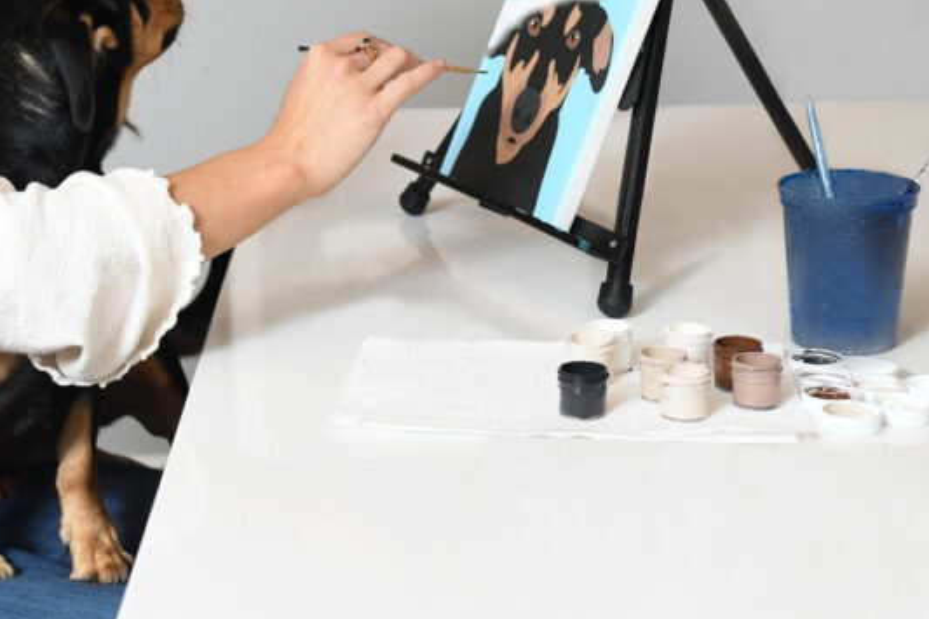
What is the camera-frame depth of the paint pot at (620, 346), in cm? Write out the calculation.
Opposite edges: (598, 318), (630, 371)
Actual size parallel to the image plane: about 4.4 cm
Apparent size = sqrt((630 - 598)^2 + (371 - 318)^2) = 62 px
Focal length: about 1470 px
Distance from the camera = focal length * actual size / apparent size = 1470 * 4.4 / 62 = 104.3 cm
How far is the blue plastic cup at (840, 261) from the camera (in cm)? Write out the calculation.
Opposite edges: (848, 168), (848, 356)
Actual size parallel to the image plane: about 13.6 cm
Apparent size = 356 - 168 = 188 px
Distance from the camera = focal length * actual size / apparent size = 1470 * 13.6 / 188 = 106.3 cm
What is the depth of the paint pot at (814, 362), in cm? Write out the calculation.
Opposite edges: (788, 364), (847, 365)
Actual size parallel to the image plane: about 4.2 cm
Apparent size = sqrt((847 - 788)^2 + (365 - 364)^2) = 59 px
Distance from the camera = focal length * actual size / apparent size = 1470 * 4.2 / 59 = 104.6 cm
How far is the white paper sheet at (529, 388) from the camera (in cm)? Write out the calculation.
Opposite edges: (341, 391), (801, 403)
Actual size parallel to the image plane: about 30.9 cm
Apparent size = sqrt((801 - 341)^2 + (403 - 391)^2) = 460 px
Distance from the camera = focal length * actual size / apparent size = 1470 * 30.9 / 460 = 98.7 cm
